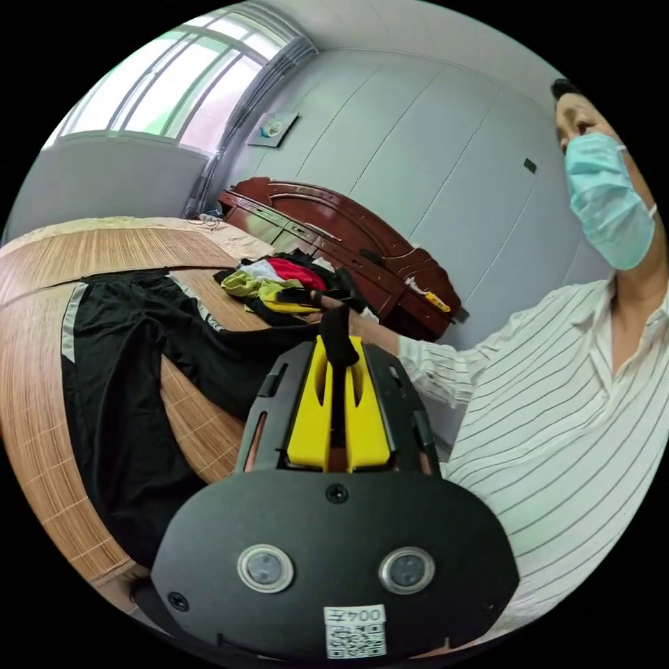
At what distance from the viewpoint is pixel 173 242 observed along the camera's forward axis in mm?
810

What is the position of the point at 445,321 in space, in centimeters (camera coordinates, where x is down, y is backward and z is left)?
(-13.9, -128.3, -78.2)

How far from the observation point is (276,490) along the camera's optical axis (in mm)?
45

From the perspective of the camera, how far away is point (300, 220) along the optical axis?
1457 mm

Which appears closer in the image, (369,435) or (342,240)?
(369,435)

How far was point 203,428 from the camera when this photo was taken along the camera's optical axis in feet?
1.00

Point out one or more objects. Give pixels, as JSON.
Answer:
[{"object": "black pants", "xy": [118, 362]}, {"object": "mat-covered bed", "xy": [42, 258]}]

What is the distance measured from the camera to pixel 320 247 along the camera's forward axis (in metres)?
1.34

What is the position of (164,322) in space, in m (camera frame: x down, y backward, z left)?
(-0.049, -0.401, 0.457)

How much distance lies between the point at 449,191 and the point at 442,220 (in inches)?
10.16

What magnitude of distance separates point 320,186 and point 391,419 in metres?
1.96

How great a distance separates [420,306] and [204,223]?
192.6 centimetres

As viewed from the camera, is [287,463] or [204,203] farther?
[204,203]

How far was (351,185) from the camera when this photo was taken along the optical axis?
4.413ft

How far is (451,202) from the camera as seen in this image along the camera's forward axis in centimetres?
113.4

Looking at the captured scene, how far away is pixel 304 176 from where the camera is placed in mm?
1448

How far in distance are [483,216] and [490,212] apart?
0.258 feet

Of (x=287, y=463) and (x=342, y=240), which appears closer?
(x=287, y=463)
